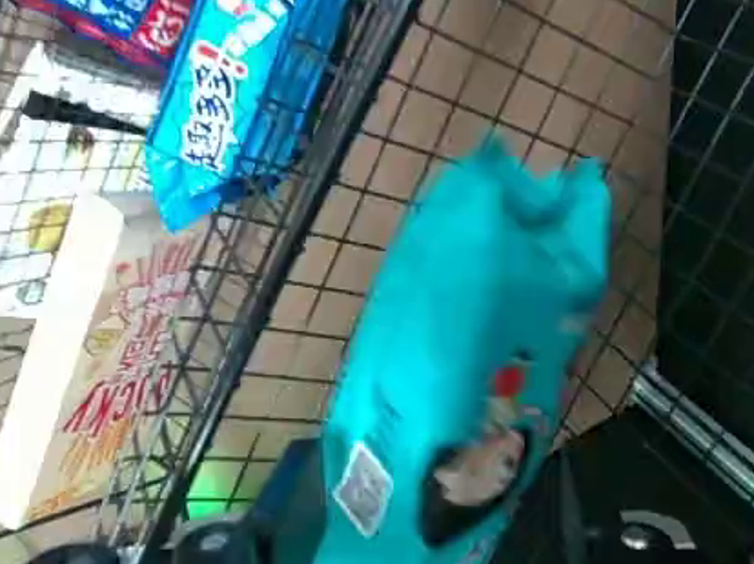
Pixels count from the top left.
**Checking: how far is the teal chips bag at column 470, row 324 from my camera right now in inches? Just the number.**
5

